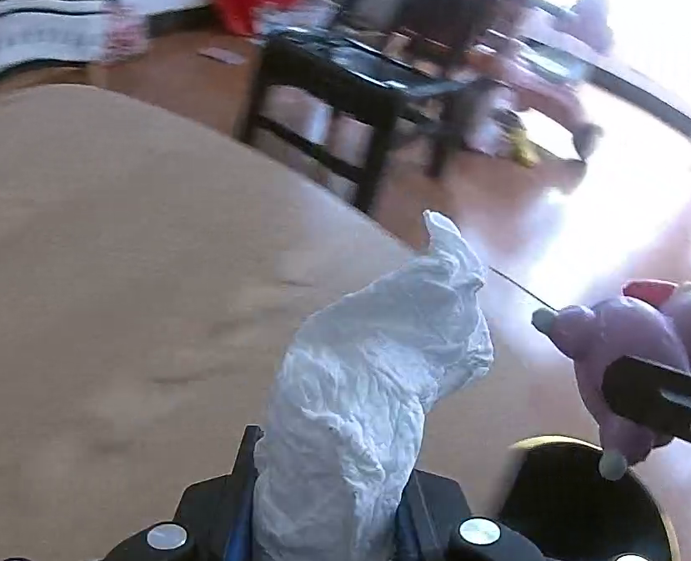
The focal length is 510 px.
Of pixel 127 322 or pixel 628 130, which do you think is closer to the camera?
pixel 127 322

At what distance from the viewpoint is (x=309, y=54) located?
41.91 inches

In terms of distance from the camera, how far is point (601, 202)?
4.889 feet

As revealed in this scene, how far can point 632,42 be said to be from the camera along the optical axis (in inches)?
99.94

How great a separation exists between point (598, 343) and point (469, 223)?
1.08 metres

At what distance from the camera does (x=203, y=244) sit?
0.28 m

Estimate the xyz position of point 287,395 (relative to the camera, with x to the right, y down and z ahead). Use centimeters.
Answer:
(-1.1, 2.1, 9.3)

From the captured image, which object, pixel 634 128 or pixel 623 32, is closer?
pixel 634 128

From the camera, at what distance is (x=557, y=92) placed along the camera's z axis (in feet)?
4.96

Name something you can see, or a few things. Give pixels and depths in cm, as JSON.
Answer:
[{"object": "crumpled white tissue", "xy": [373, 438], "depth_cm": 9.1}]

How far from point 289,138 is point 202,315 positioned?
98.6cm

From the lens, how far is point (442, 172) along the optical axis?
1.31 meters

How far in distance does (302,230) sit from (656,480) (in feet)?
2.76

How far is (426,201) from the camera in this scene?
122.8cm

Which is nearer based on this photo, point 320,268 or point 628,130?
point 320,268

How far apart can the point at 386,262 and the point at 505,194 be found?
1.15 meters

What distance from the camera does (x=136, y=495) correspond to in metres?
0.17

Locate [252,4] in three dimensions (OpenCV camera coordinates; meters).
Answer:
(-0.372, -1.157, 1.898)
